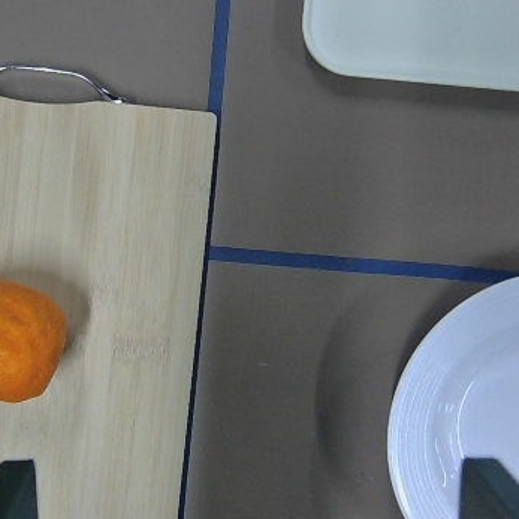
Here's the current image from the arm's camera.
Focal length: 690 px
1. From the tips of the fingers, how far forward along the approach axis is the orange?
242 millimetres
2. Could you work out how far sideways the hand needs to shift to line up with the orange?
Left 123 millimetres
